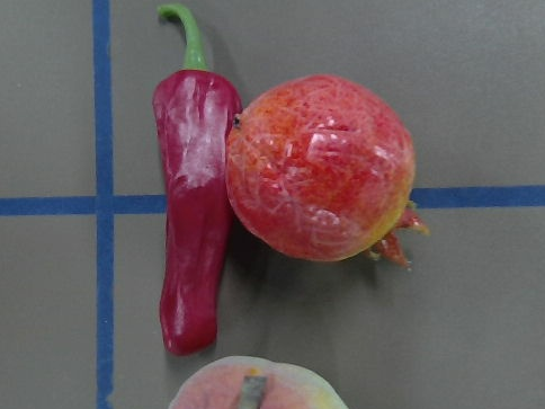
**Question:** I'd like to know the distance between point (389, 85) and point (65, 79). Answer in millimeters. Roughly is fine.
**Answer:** 161mm

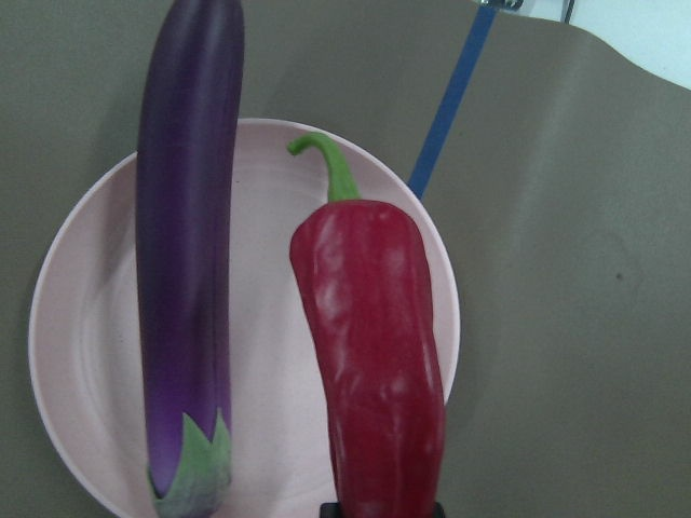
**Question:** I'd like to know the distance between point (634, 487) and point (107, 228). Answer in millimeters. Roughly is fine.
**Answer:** 300mm

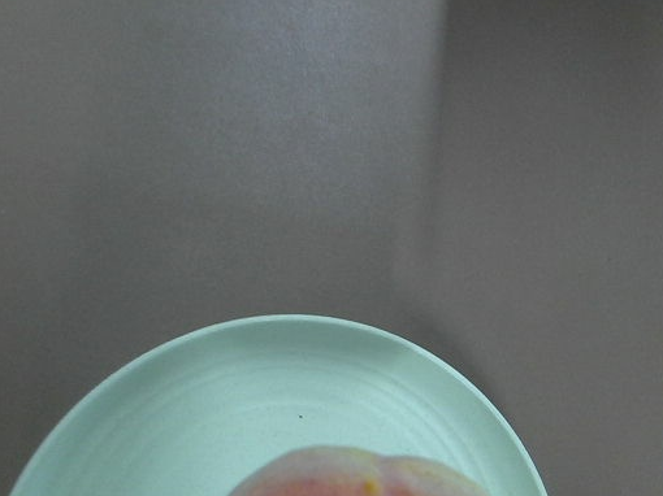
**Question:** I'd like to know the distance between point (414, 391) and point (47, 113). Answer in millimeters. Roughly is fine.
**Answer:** 213mm

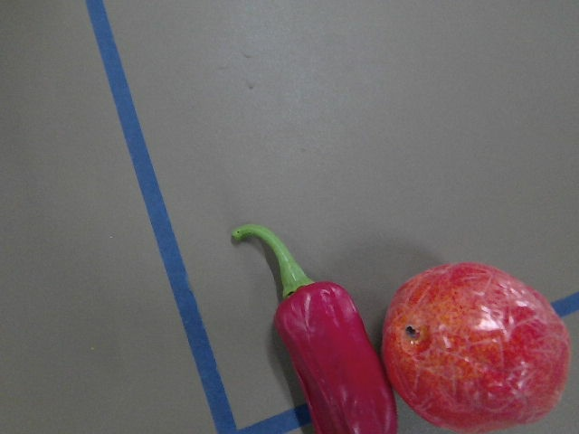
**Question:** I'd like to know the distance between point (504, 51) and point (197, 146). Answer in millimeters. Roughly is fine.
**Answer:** 215mm

